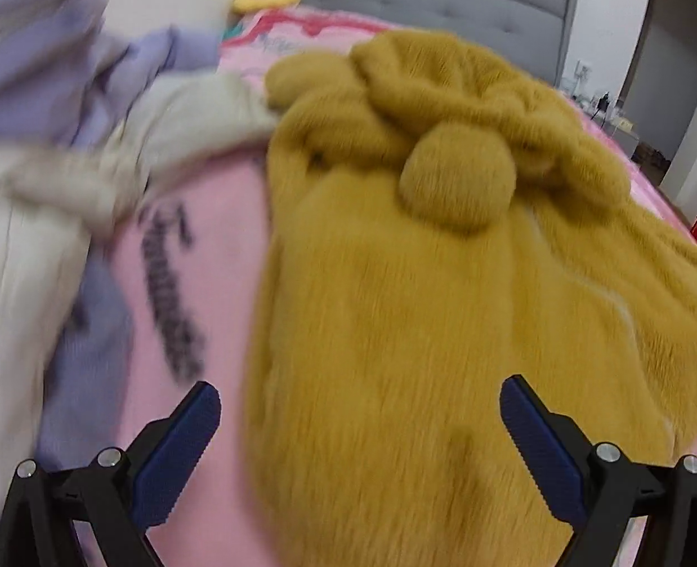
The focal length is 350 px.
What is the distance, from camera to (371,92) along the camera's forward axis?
0.923 ft

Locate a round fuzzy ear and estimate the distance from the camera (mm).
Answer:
(455, 181), 244 mm

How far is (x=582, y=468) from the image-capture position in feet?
0.20

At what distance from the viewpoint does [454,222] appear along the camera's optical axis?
9.89 inches

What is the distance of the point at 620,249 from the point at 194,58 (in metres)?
0.48

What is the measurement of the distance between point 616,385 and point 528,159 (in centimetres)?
20.5

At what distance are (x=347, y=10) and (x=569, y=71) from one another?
3.958ft

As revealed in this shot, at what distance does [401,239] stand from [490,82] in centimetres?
21.0

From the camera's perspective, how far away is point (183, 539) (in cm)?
12.4

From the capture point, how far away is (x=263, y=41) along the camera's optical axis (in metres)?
0.96

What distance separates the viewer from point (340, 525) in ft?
0.39

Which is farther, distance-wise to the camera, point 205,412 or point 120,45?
point 120,45

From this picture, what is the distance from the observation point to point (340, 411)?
5.76 inches

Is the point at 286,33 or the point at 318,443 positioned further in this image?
the point at 286,33

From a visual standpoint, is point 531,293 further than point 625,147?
No

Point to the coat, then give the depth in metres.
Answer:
[396, 333], 0.178 metres

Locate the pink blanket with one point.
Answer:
[187, 558]

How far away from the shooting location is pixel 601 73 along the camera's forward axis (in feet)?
4.10

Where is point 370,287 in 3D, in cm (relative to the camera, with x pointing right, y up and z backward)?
(1.2, -0.2, -19.4)

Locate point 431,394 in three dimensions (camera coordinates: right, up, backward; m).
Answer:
(0.040, -0.054, -0.158)
